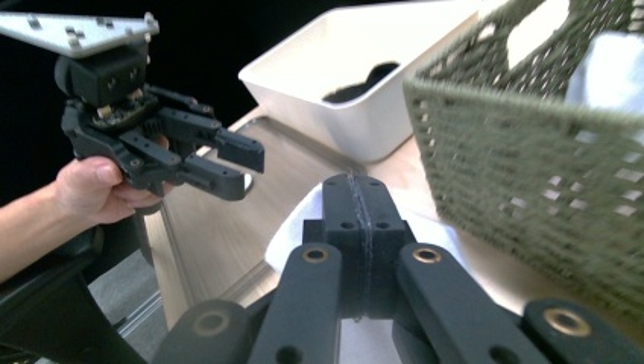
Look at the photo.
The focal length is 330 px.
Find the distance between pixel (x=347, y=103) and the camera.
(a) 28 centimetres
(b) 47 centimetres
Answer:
(a) 28 centimetres
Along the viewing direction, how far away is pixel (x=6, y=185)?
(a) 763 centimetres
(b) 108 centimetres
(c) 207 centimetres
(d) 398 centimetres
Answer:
(b) 108 centimetres
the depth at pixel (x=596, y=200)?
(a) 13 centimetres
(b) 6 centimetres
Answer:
(a) 13 centimetres
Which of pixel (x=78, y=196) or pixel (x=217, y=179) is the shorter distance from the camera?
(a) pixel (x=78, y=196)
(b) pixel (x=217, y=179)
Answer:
(b) pixel (x=217, y=179)
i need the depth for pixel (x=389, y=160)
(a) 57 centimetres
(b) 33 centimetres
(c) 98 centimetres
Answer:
(b) 33 centimetres
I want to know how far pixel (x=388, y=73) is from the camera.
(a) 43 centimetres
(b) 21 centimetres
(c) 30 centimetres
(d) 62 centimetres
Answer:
(c) 30 centimetres
